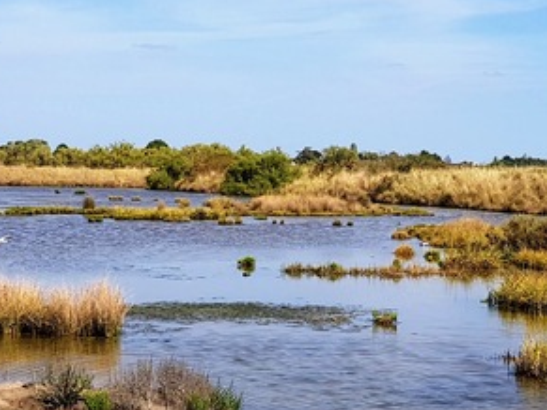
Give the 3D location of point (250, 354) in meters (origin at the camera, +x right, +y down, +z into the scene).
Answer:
(-0.34, 2.34, 21.04)

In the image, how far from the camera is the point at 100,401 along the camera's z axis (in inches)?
595

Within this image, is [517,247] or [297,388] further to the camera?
[517,247]

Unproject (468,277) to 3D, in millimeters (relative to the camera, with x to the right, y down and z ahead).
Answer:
(5090, 1878, 34346)

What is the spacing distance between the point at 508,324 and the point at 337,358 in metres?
5.35

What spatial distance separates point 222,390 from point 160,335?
615cm

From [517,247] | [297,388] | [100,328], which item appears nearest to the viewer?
[297,388]

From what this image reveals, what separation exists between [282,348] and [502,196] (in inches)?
2159

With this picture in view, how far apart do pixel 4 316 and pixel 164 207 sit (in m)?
44.5

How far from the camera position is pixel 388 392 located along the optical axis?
18.0m

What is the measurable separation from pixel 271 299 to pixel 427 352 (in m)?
7.94

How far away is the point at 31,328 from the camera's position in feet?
75.3

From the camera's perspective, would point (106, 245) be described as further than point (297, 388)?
Yes

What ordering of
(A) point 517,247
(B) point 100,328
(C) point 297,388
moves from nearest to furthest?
(C) point 297,388, (B) point 100,328, (A) point 517,247

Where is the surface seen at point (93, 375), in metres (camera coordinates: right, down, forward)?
(-2.38, 2.24, 17.82)

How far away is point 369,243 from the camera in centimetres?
4741

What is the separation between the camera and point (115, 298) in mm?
22760

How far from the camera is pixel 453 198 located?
79.2 metres

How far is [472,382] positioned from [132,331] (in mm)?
7176

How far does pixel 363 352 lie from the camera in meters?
21.3

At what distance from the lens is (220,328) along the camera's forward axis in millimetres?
24171

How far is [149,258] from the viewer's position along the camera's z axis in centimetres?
4007
